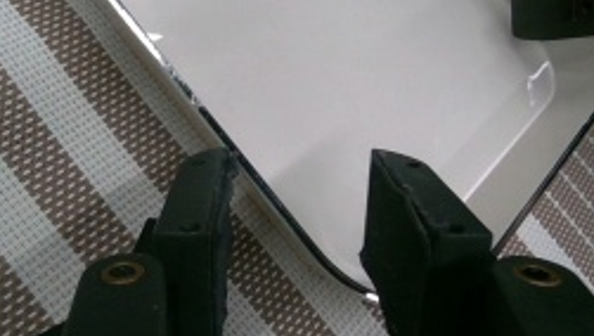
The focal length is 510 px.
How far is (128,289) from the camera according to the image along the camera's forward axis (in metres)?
0.061

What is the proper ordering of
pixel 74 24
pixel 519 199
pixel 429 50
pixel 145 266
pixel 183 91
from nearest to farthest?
pixel 145 266 < pixel 183 91 < pixel 74 24 < pixel 519 199 < pixel 429 50

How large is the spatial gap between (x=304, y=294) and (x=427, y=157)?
0.187ft

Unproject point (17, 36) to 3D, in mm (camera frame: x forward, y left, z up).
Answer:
(114, 65, 31)

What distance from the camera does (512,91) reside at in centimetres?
18.3

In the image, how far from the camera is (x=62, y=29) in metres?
0.120

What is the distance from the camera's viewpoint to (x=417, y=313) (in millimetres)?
75

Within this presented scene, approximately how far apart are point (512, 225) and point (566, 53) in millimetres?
91

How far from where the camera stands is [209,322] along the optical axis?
73mm

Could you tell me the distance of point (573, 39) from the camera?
18.7 cm

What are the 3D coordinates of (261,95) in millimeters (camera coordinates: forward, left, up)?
(138, 10, 19)

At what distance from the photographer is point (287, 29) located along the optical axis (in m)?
0.150

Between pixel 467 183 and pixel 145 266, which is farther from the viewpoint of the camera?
pixel 467 183

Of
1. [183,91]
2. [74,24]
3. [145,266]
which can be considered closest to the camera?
[145,266]

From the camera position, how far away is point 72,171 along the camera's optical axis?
108 millimetres

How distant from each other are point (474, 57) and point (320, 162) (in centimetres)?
7.8

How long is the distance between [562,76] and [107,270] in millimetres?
181

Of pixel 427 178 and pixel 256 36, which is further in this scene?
pixel 256 36

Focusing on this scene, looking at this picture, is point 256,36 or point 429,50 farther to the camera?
point 429,50

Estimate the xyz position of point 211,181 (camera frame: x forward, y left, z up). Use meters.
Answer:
(0.084, 0.014, -0.002)

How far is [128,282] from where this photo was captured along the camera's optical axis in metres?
0.063

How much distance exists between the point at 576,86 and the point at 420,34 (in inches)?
2.37

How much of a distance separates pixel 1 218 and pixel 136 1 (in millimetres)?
65
